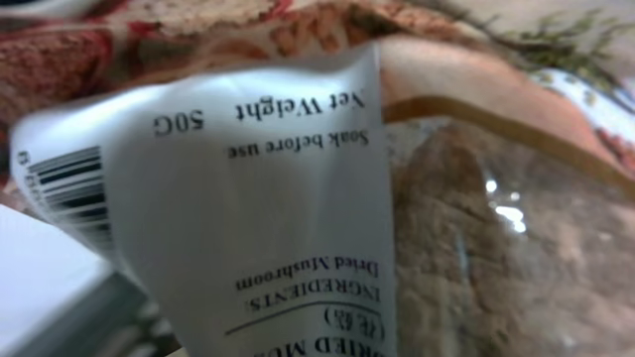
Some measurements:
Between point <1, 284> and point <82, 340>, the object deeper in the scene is point <1, 284>.
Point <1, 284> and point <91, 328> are ten centimetres apart.
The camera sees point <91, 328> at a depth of twenty-one centimetres.
